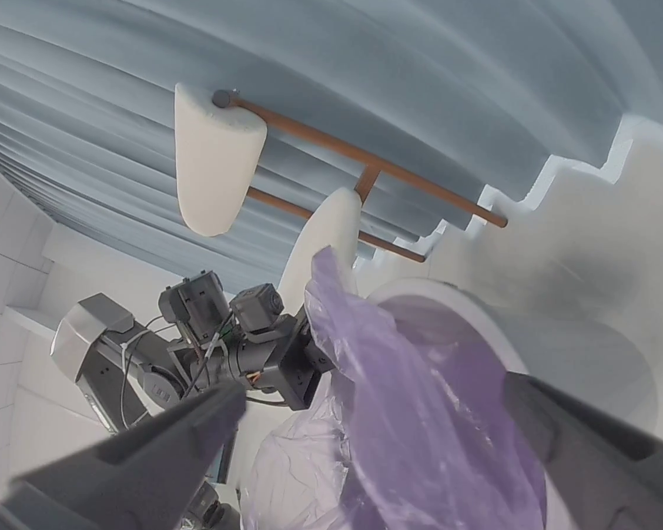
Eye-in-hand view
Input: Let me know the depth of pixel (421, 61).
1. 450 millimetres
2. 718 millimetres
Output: 1
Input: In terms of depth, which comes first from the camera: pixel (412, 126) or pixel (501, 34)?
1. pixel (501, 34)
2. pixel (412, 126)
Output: 1
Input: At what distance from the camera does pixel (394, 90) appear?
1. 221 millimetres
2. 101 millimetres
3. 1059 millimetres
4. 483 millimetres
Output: 4
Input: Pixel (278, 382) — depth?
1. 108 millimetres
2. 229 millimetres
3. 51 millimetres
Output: 2
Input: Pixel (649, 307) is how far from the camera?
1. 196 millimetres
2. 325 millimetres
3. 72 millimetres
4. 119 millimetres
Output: 2
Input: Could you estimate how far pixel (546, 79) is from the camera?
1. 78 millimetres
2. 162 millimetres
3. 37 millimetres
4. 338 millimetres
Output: 4
